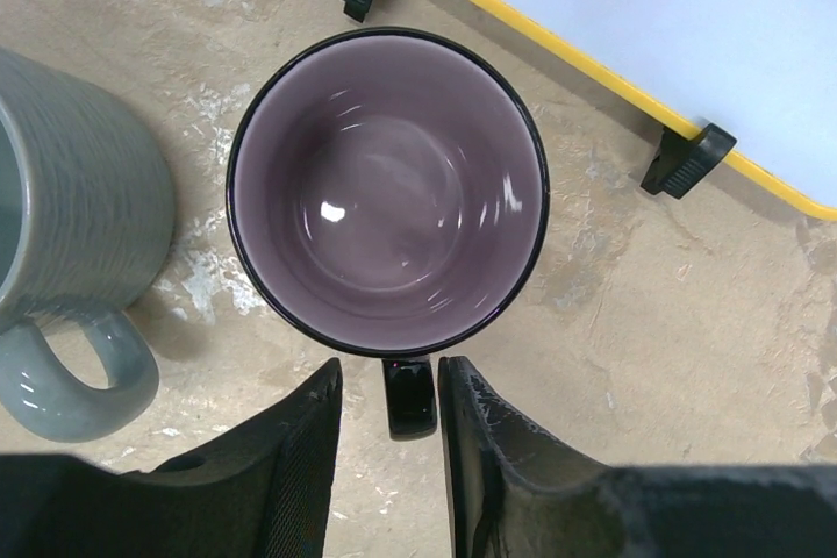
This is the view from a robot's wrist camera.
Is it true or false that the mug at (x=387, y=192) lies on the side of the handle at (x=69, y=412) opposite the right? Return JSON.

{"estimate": "false"}

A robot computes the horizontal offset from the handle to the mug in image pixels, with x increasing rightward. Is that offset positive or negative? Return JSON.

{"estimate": "positive"}

